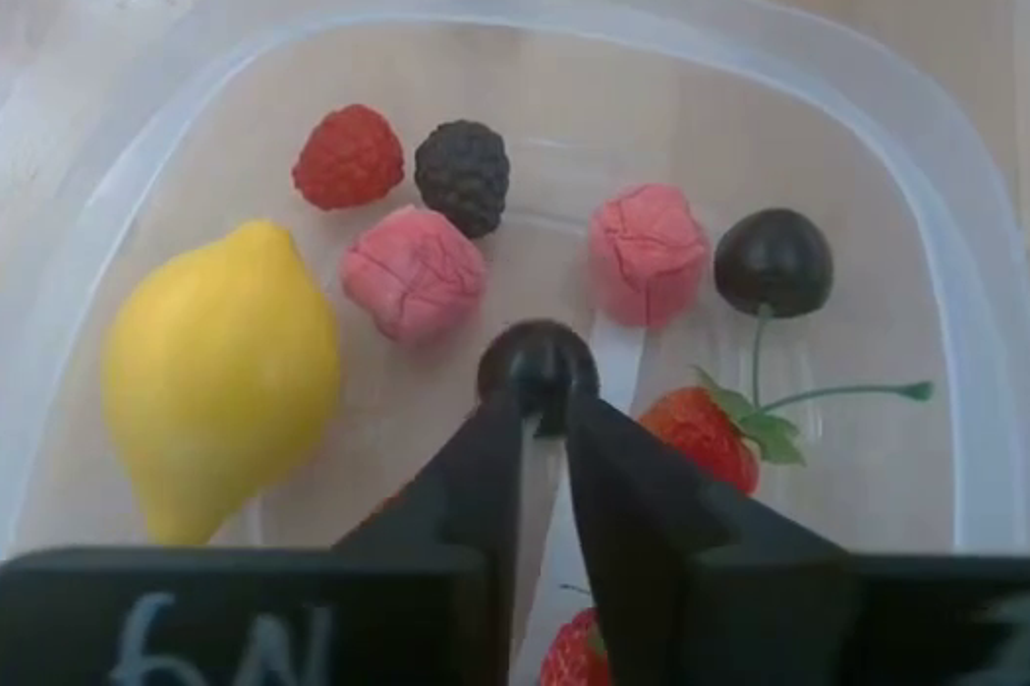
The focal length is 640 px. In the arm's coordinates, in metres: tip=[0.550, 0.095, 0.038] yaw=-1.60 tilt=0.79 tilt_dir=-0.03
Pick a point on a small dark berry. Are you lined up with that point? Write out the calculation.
Small dark berry: pixel (535, 356)
Where the gripper would land, going straight down: (522, 490)
Gap right in the image ≈ 0.001 m
Gap up in the image ≈ 0.021 m
Image right, in the arm's axes = (cos(yaw), sin(yaw)) = (cos(-1.60), sin(-1.60)) = (-0.029, -1.000)
Image up, in the arm's axes = (-sin(yaw), cos(yaw)) = (1.000, -0.029)
Move = gap right × image right + gap up × image up = 0.001 × (-0.029, -1.000) + 0.021 × (1.000, -0.029) = (0.021, -0.002) m
Target = tip + move = (0.550, 0.095) + (0.021, -0.002) = (0.571, 0.093) m
Distance to move = √(0.021² + (-0.002)²) = 0.021 m
Lined up (within 0.02 m)? 0.021 ≥ 0.02, so no
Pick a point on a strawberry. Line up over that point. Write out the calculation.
Strawberry: pixel (706, 431)
Where the gripper would land, going straight down: (522, 490)
Gap right in the image ≈ 0.036 m
Gap up in the image ≈ 0.006 m
Image right, in the arm's axes = (cos(yaw), sin(yaw)) = (cos(-1.60), sin(-1.60)) = (-0.029, -1.000)
Image up, in the arm's axes = (-sin(yaw), cos(yaw)) = (1.000, -0.029)
Move = gap right × image right + gap up × image up = 0.036 × (-0.029, -1.000) + 0.006 × (1.000, -0.029) = (0.005, -0.036) m
Target = tip + move = (0.550, 0.095) + (0.005, -0.036) = (0.555, 0.059) m
Distance to move = √(0.005² + (-0.036)²) = 0.036 m
Lined up already (within 0.02 m)? 0.036 ≥ 0.02, so no
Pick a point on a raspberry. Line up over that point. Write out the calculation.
Raspberry: pixel (346, 156)
Where the gripper would land, going straight down: (522, 490)
Gap right in the image ≈ -0.041 m
Gap up in the image ≈ 0.072 m
Image right, in the arm's axes = (cos(yaw), sin(yaw)) = (cos(-1.60), sin(-1.60)) = (-0.029, -1.000)
Image up, in the arm's axes = (-sin(yaw), cos(yaw)) = (1.000, -0.029)
Move = gap right × image right + gap up × image up = -0.041 × (-0.029, -1.000) + 0.072 × (1.000, -0.029) = (0.073, 0.039) m
Target = tip + move = (0.550, 0.095) + (0.073, 0.039) = (0.623, 0.134) m
Distance to move = √(0.073² + 0.039²) = 0.083 m
Lined up already (within 0.02 m)? 0.083 ≥ 0.02, so no
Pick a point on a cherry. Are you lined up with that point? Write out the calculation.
Cherry: pixel (773, 260)
Where the gripper would land, going straight down: (522, 490)
Gap right in the image ≈ 0.055 m
Gap up in the image ≈ 0.045 m
Image right, in the arm's axes = (cos(yaw), sin(yaw)) = (cos(-1.60), sin(-1.60)) = (-0.029, -1.000)
Image up, in the arm's axes = (-sin(yaw), cos(yaw)) = (1.000, -0.029)
Move = gap right × image right + gap up × image up = 0.055 × (-0.029, -1.000) + 0.045 × (1.000, -0.029) = (0.043, -0.056) m
Target = tip + move = (0.550, 0.095) + (0.043, -0.056) = (0.593, 0.039) m
Distance to move = √(0.043² + (-0.056)²) = 0.071 m
Lined up (within 0.02 m)? 0.071 ≥ 0.02, so no
